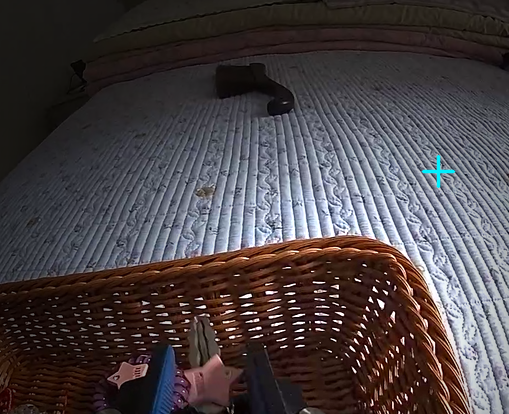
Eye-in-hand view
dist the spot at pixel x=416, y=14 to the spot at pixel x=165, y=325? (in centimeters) 106.4 centimetres
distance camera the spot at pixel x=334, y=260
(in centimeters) 16.0 centimetres
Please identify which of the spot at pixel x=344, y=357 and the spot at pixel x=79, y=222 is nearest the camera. the spot at pixel x=344, y=357
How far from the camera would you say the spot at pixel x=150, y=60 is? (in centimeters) 90.3 centimetres
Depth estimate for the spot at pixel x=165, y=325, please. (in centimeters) 17.2 centimetres
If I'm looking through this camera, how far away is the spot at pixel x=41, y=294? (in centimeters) 16.7 centimetres
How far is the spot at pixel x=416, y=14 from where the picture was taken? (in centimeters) 81.1 centimetres
